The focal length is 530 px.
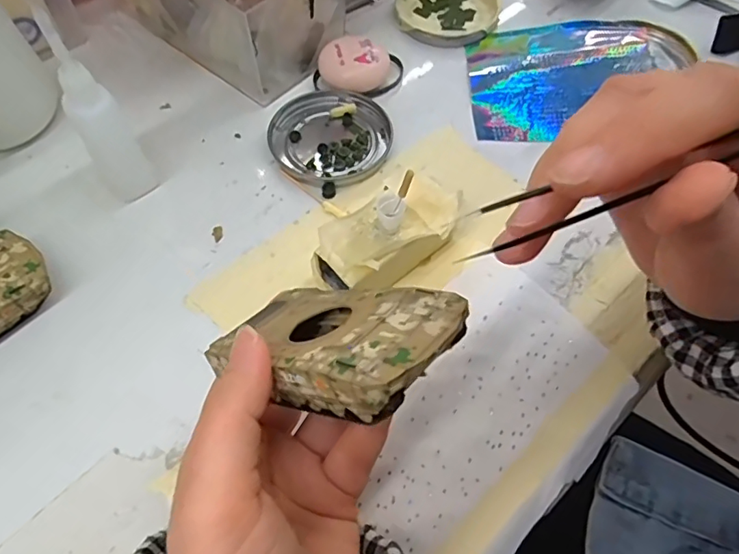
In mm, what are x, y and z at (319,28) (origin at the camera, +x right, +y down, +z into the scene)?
(-35, -173, 371)

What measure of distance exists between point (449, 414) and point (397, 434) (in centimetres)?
2.8

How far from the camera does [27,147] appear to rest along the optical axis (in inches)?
13.78

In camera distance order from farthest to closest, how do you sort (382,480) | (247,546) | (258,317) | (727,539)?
(727,539), (382,480), (258,317), (247,546)

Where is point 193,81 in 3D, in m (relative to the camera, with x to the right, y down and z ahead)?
(-0.127, -0.141, 0.384)

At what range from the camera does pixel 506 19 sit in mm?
418

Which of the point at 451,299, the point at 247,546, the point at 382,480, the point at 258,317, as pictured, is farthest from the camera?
the point at 382,480

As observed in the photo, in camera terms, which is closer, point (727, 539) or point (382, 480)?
point (382, 480)

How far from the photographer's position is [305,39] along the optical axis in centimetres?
37.3

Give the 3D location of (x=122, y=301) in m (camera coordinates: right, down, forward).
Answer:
(-0.137, 0.014, 0.296)

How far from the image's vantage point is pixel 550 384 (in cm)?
27.0

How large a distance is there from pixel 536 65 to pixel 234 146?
0.22m

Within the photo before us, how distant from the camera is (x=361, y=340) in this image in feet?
0.54

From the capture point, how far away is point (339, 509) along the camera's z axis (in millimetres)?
200

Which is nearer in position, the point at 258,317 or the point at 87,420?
the point at 258,317

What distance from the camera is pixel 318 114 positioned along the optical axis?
0.37m

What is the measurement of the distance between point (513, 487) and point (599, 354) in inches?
3.29

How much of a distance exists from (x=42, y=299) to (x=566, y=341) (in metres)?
0.28

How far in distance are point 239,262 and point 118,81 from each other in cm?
18.2

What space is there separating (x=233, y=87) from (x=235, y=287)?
16.3 cm

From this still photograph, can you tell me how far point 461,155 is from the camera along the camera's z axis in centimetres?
35.0

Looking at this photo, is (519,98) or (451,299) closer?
(451,299)

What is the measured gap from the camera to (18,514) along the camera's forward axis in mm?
240
